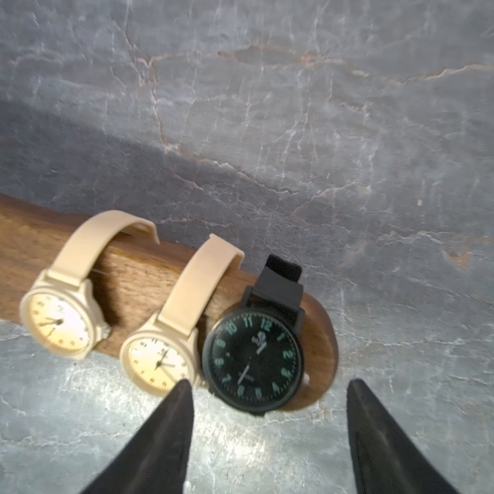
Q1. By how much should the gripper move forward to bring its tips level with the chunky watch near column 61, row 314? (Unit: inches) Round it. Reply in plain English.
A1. The along-axis distance from the fingertips to the chunky watch near column 61, row 314 works out to 1 in.

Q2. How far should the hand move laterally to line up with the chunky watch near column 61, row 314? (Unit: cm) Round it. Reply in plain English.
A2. The lateral move that lines the hand up with the chunky watch near column 61, row 314 is 8 cm left.

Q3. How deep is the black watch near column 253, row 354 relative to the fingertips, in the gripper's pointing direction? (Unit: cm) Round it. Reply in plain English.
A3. Counting only the direction the gripper points, the black watch near column 253, row 354 is ahead of the jaw tips by 1 cm.

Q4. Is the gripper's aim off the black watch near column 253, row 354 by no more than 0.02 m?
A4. Yes

